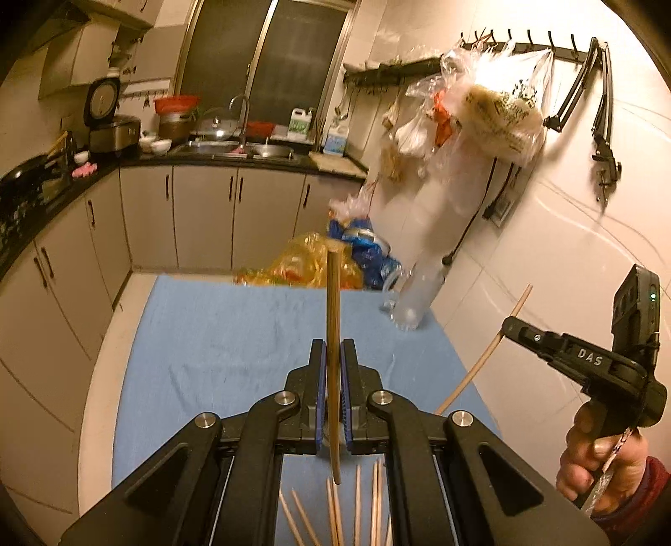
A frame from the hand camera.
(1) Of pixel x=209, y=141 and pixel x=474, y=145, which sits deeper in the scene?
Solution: Pixel x=209, y=141.
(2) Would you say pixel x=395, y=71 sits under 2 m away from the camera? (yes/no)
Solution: Yes.
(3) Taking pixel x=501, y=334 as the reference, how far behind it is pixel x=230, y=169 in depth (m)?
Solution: 0.972 m.
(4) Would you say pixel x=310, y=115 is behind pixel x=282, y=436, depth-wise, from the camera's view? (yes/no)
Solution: Yes.
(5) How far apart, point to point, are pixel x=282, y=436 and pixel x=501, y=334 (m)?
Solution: 0.210 m.
